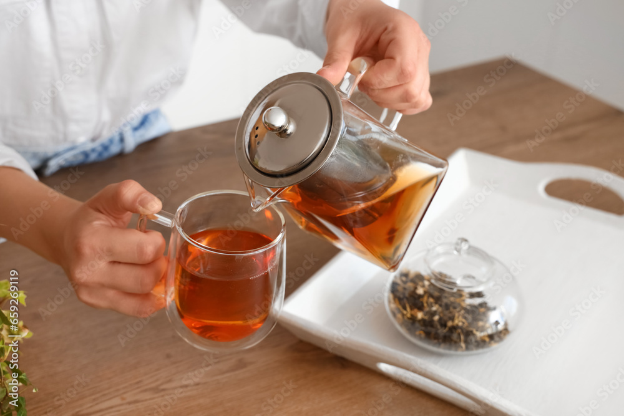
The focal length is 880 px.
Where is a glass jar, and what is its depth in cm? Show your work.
Pixel: (454, 299)
Edge pixels: (387, 293), (520, 305)
Size in the image = sqrt((520 - 387)^2 + (305 - 293)^2) = 134 px
Physical size: about 11.4 cm
Depth = focal length * physical size / size in the image = 880 * 11.4 / 134 = 74.9 cm
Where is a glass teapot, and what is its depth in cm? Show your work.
Pixel: (335, 164)
Edge pixels: (253, 99), (415, 228)
Size in the image = sqrt((415 - 253)^2 + (228 - 99)^2) = 207 px
Physical size: about 14.3 cm
Depth = focal length * physical size / size in the image = 880 * 14.3 / 207 = 60.8 cm
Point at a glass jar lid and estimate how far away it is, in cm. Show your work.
Pixel: (458, 265)
Edge pixels: (424, 261), (493, 269)
Size in the image = sqrt((493 - 424)^2 + (269 - 261)^2) = 69 px
Physical size: about 6.1 cm
Depth = focal length * physical size / size in the image = 880 * 6.1 / 69 = 77.8 cm
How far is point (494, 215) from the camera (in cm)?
96.3
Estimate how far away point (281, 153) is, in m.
0.57
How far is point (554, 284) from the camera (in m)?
0.86
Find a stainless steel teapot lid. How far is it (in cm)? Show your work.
Pixel: (289, 130)
Edge pixels: (251, 179), (326, 80)
Size in the image = sqrt((326 - 251)^2 + (179 - 80)^2) = 124 px
Physical size: about 8.1 cm
Depth = focal length * physical size / size in the image = 880 * 8.1 / 124 = 57.5 cm
